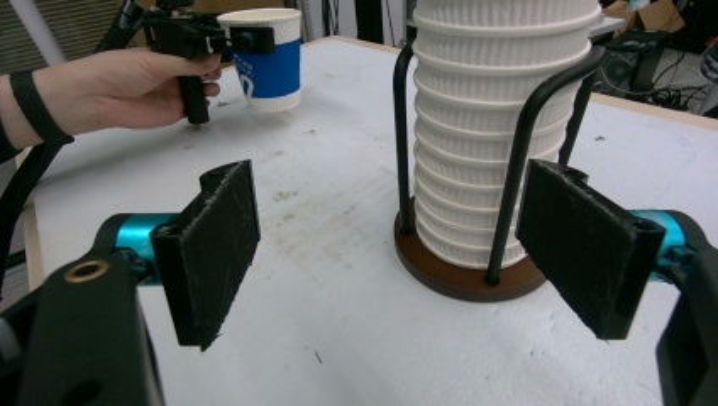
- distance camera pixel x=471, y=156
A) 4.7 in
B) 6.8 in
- B)
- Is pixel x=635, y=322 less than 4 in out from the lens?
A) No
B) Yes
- A)
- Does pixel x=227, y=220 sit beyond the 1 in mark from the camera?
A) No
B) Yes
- B)
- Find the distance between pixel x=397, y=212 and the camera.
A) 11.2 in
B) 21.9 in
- A)
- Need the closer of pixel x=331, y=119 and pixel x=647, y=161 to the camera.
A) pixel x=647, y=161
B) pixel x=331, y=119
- A)
